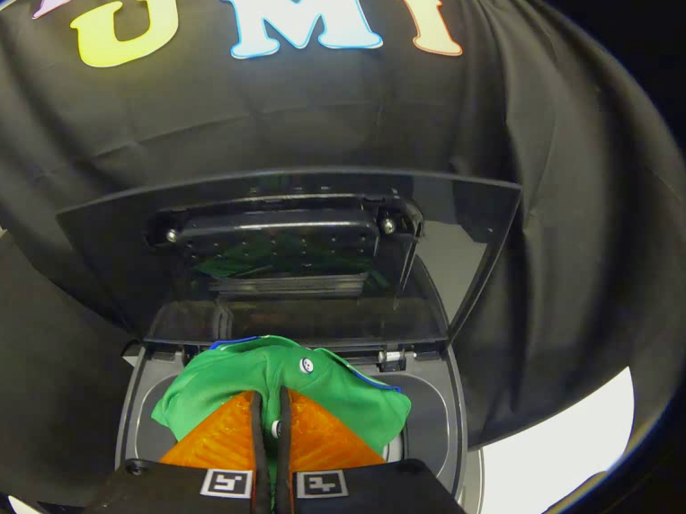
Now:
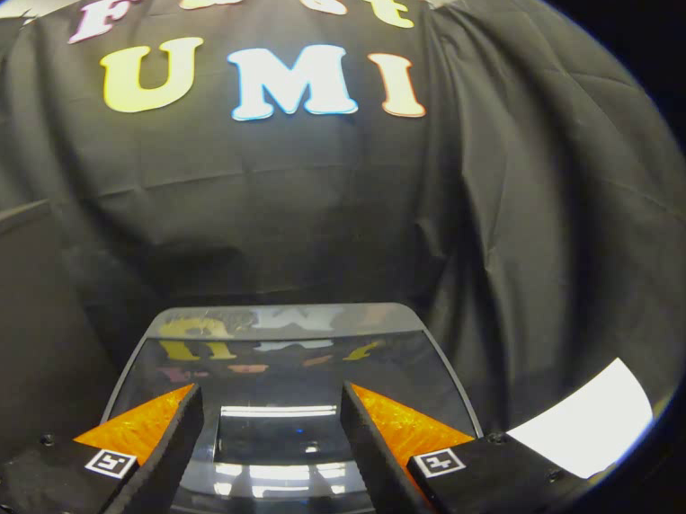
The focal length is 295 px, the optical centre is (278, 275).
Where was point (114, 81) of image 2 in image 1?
[88, 40]
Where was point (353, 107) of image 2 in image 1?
[377, 41]
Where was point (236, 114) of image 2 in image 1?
[236, 52]
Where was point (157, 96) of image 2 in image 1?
[139, 45]
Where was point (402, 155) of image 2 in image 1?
[437, 95]
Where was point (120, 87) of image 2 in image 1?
[96, 44]
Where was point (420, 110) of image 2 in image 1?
[456, 49]
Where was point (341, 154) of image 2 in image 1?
[365, 91]
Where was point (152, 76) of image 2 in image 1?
[130, 27]
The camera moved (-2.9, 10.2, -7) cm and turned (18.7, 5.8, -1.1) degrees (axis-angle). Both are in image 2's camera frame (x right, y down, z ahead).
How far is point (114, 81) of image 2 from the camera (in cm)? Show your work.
Match in image 1: (88, 40)
Lens distortion: too large to triangulate
Estimated depth ≈ 59.8 cm
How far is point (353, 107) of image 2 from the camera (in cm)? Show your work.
Match in image 1: (377, 41)
Lens distortion: too large to triangulate
Estimated depth ≈ 71.0 cm
